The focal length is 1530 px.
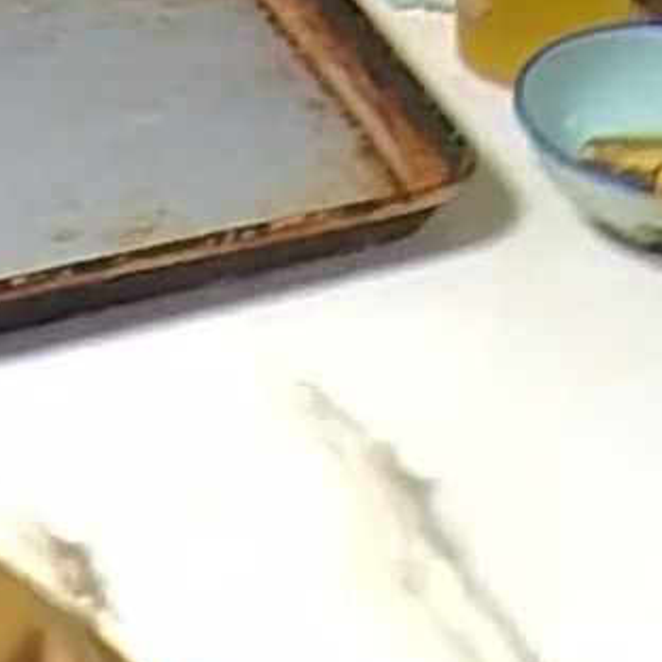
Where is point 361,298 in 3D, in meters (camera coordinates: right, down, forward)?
(0.015, -0.016, 0.762)

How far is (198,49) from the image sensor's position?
3.101 feet

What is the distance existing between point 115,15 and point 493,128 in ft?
0.849

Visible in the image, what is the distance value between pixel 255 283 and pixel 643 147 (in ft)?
0.675

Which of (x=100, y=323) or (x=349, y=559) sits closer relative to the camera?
(x=349, y=559)

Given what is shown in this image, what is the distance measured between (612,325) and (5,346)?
0.292 m

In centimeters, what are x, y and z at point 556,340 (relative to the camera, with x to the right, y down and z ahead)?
(10.9, 0.5, 74.1)

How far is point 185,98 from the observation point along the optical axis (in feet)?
2.964

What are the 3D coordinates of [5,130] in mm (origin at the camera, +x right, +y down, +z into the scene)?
(-186, -114, 872)

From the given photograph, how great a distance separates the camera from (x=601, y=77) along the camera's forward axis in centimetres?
79.6

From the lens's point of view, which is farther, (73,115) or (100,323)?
(73,115)

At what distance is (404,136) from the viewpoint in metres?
0.858

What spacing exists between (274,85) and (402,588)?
434 mm

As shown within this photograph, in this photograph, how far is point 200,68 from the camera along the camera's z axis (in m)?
0.929

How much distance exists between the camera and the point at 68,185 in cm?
83.3

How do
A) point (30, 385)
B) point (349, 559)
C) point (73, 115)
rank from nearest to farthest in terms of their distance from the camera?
point (349, 559) → point (30, 385) → point (73, 115)

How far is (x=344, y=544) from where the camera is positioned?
0.575 metres

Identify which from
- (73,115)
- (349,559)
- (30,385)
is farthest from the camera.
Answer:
(73,115)

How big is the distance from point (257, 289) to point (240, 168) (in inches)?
3.63

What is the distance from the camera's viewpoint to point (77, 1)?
1003 mm

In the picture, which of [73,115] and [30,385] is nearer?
[30,385]

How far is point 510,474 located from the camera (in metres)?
0.722
